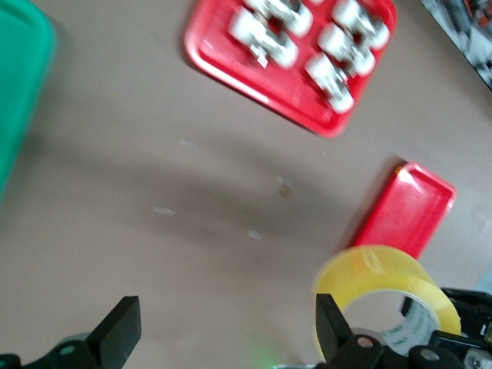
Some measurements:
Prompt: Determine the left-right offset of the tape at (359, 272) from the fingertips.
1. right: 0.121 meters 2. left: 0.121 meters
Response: 1. right: 0.121 meters

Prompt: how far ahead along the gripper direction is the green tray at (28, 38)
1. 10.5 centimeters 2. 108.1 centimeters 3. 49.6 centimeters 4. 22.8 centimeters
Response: 4. 22.8 centimeters

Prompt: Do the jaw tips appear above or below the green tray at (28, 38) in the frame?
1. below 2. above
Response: 1. below

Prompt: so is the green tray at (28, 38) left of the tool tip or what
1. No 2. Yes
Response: 2. Yes

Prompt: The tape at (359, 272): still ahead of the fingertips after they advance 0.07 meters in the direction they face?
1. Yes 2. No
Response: 1. Yes

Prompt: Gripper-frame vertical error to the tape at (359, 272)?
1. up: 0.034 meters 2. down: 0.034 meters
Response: 2. down: 0.034 meters

